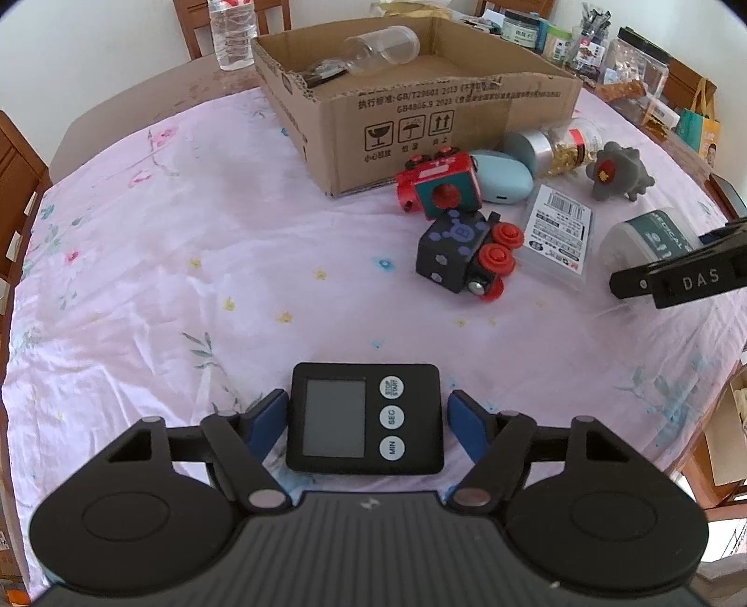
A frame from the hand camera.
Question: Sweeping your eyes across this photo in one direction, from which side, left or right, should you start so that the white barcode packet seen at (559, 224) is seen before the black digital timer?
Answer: Right.

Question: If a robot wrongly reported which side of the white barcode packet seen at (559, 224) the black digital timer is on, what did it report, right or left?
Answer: Right.

